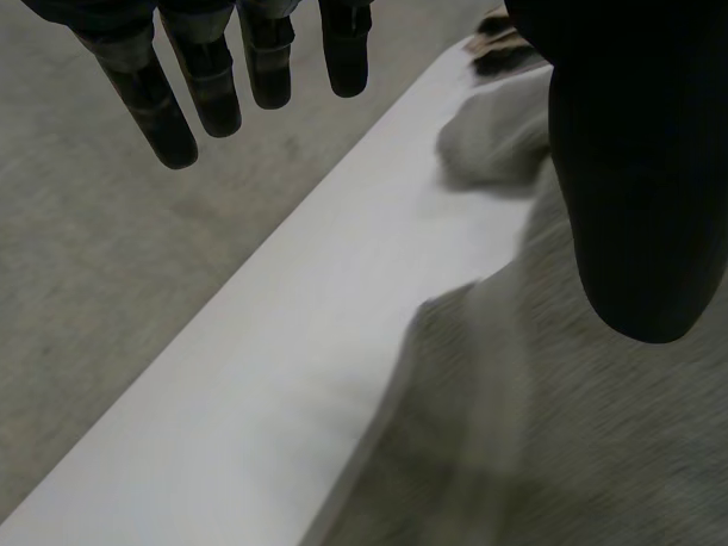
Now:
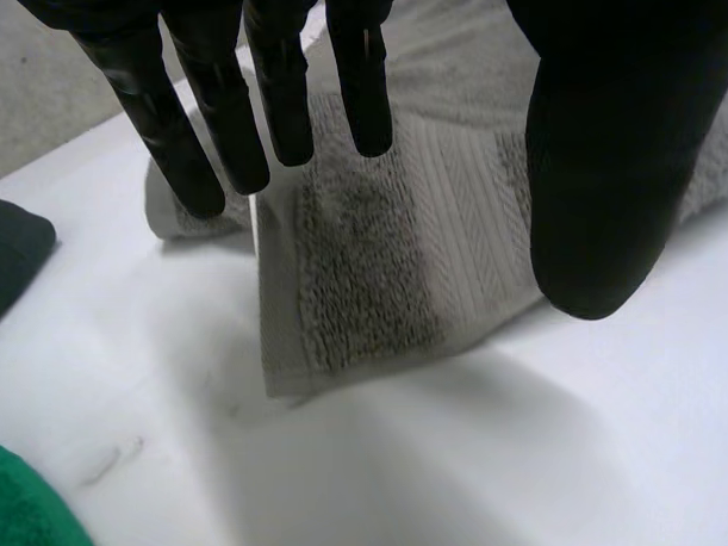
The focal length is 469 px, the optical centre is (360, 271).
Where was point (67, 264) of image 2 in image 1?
out of view
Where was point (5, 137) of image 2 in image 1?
[33, 440]
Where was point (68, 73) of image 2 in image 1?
[86, 349]
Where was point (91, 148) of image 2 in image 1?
[127, 434]
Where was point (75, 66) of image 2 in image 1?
[92, 340]
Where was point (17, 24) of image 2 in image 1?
[29, 324]
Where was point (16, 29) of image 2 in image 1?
[29, 329]
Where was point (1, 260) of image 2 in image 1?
out of view
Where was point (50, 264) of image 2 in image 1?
out of view
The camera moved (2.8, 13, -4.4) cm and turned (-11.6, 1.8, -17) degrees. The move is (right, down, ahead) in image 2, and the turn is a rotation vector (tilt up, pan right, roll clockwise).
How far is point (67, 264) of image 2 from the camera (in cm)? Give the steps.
Match in image 1: out of view, so can't triangulate
Depth ~ 31.0 cm
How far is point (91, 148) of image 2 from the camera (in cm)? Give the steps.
Match in image 1: (127, 434)
Lens distortion: small
Corrected for the turn = (127, 434) rotated by (11.6, -1.8, 17) degrees = (93, 262)
Parallax in y = 262 - 148 = 114 px
Pixels from centre = 262 - 271 = -9 px
Depth = (focal length * move down - pixels from centre * move ahead) / parallax = (469 * 13 - (-9) * (-4.4)) / 114 = (6097 - 39.6) / 114 = 6057.4 / 114 = 53.1 cm
